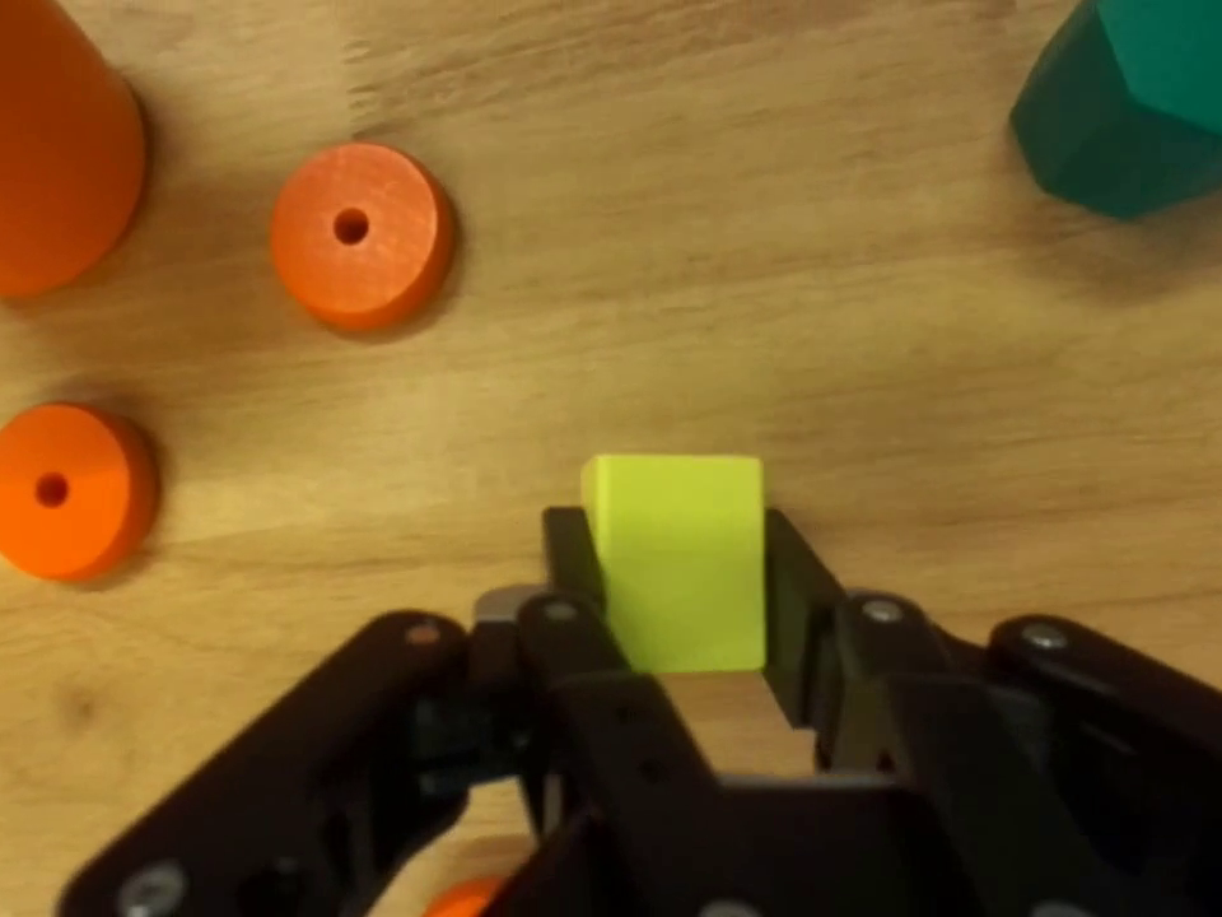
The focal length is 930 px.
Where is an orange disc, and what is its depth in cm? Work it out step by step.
Location: (362, 237)
Edges: (300, 168), (423, 304)
Apparent span = √((423 - 300)² + (304 - 168)²) = 183 px
Physical span ≈ 3.7 cm
Distance = focal length × physical span / apparent span = 930 × 3.7 / 183 = 18.8 cm
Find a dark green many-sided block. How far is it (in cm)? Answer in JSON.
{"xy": [1158, 103], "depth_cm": 13.6}
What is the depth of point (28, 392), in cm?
20.6
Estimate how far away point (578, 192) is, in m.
0.188
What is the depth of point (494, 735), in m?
0.120
